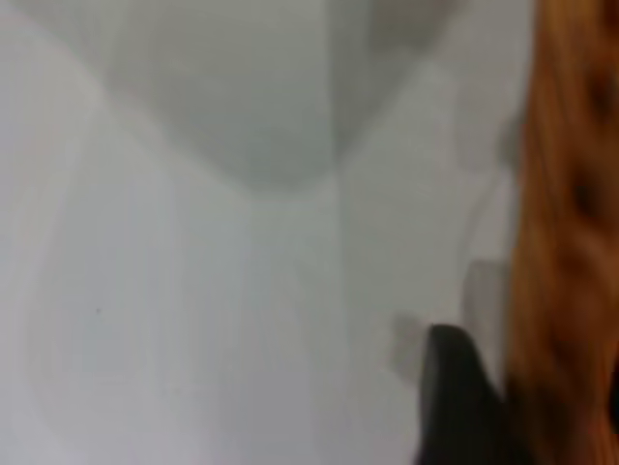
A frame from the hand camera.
Can you tell how far point 6,122 is from the camera, in centimeters? Use a full sentence.
From the lens, point 6,122 is about 28.8 cm away.
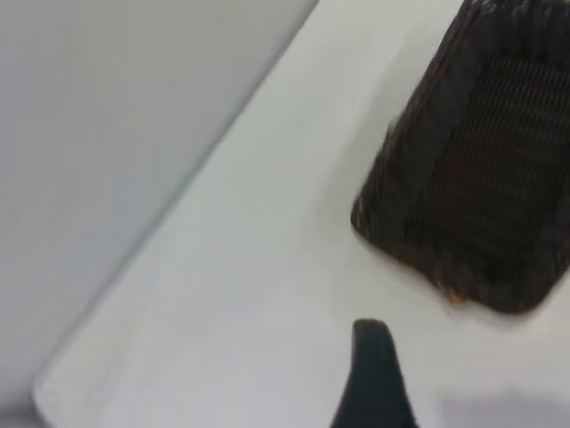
Can you tell how far point 286,279 is from the camera, in centimeters? Use a full sentence.
From the lens, point 286,279 is about 70.3 cm away.
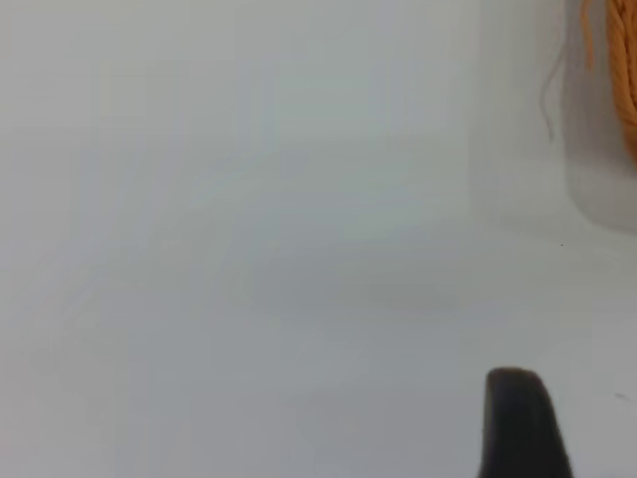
Can you tell how far point 147,231 is from the camera, in centimeters? Use a full sentence.
From the lens, point 147,231 is about 54.4 cm away.
